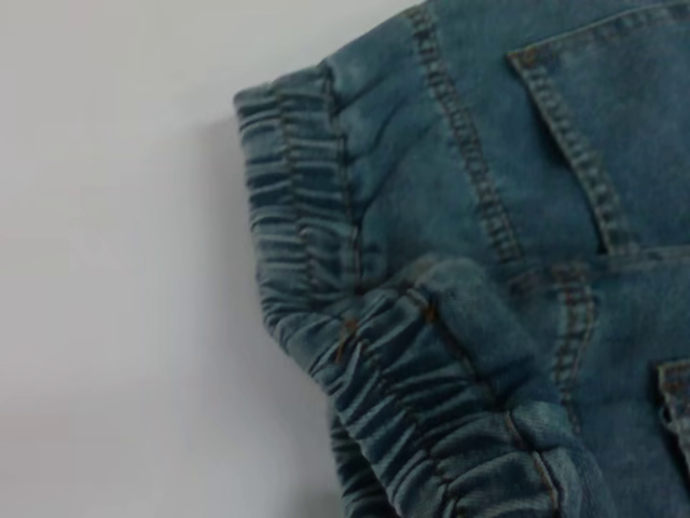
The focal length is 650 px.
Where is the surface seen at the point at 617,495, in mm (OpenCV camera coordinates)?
(93, 78, 222)

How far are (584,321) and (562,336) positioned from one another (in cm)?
1.0

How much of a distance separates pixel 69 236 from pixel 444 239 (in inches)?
5.78

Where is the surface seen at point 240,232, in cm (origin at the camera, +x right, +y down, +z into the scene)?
(-3.9, -1.2, 26.2)

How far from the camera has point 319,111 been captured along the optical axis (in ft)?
0.873

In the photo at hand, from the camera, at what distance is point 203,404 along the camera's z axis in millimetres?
235

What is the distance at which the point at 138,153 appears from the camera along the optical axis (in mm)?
276

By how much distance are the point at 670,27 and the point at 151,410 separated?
10.36 inches

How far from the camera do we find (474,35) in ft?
0.931

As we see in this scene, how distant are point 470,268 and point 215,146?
12.0 cm

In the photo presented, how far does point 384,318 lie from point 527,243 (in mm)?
70

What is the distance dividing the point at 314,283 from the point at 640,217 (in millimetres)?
126

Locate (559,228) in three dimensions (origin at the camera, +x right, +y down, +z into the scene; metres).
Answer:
(0.083, -0.013, 0.249)

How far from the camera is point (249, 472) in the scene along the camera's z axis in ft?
0.740

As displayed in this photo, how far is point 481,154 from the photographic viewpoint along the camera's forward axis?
10.33 inches

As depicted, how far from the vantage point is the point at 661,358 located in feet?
0.764

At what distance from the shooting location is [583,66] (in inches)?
10.98

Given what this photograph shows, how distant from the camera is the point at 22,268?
25.6 cm
